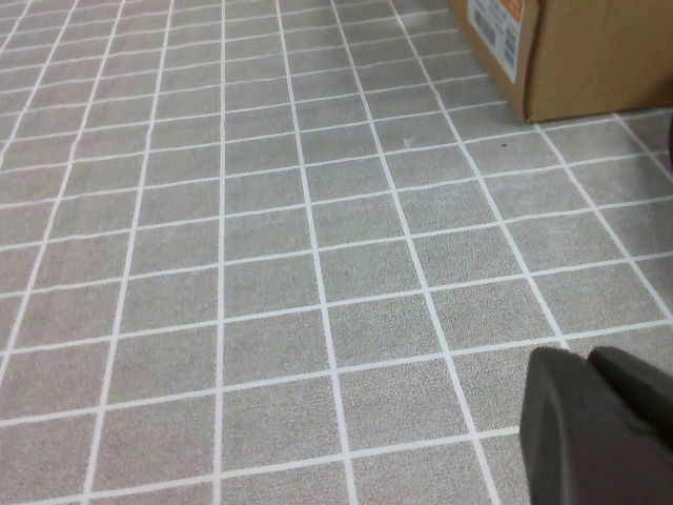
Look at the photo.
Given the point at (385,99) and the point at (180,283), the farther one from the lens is the point at (385,99).
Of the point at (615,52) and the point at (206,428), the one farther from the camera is the point at (615,52).
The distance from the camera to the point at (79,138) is seventeen inches.
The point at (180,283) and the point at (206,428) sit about three inches from each other.
